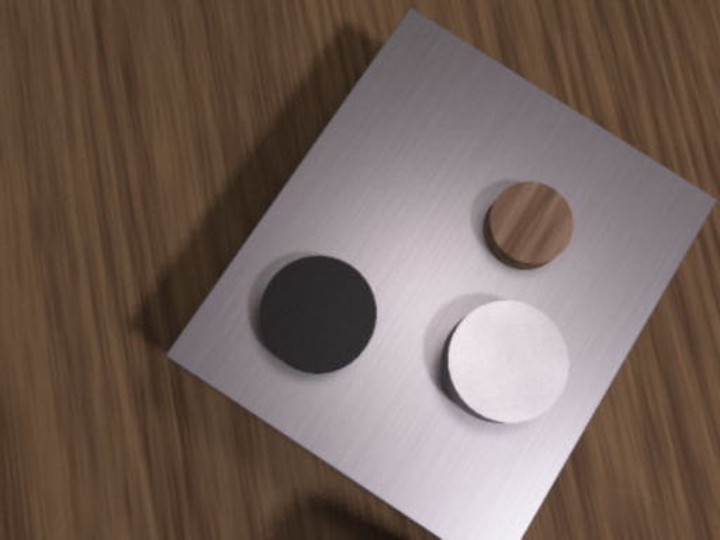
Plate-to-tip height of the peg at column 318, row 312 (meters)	0.015
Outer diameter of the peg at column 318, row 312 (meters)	0.050
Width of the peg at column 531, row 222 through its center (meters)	0.037
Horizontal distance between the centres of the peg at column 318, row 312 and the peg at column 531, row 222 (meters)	0.102
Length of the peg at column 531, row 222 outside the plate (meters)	0.015
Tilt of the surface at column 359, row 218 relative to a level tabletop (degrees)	0
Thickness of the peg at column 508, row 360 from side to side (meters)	0.051
